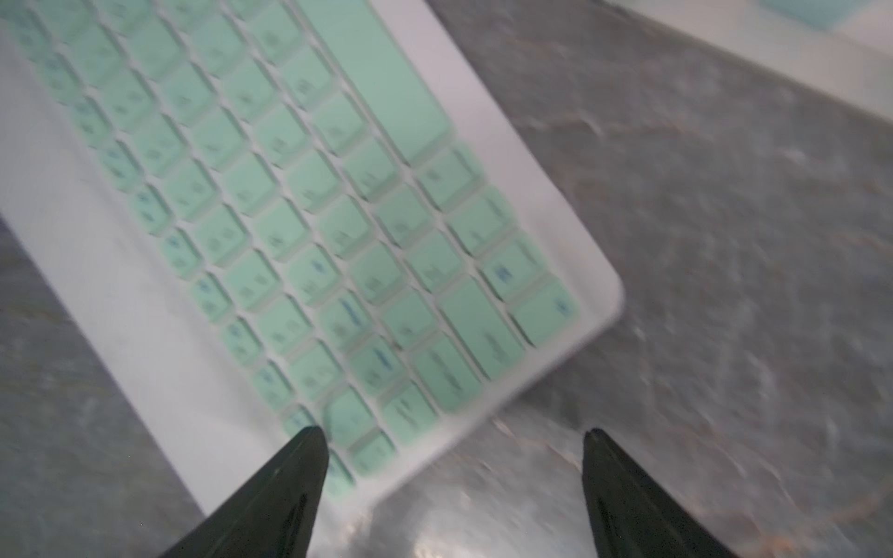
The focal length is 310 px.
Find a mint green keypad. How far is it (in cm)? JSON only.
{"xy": [407, 413], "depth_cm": 10.3}
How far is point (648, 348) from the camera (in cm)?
10.1
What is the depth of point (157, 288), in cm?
10.5
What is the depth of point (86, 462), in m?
0.11
